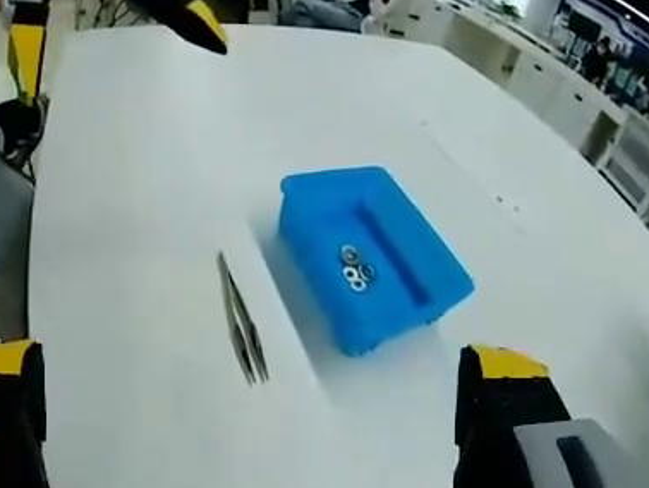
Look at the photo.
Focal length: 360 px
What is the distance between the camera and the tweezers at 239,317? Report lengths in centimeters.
It's roughly 28.1 cm from the lens.
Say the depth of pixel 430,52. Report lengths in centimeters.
Pixel 430,52 sits about 105.5 cm away.
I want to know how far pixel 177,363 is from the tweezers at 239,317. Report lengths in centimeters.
Around 6.3 cm, point to point.
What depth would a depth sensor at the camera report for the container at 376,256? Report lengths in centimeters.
The camera is 36.5 cm from the container at 376,256.
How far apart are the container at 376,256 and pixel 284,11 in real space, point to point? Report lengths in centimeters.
Straight line: 233.2 cm.
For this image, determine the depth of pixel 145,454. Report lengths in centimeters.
I'd say 18.8 cm.
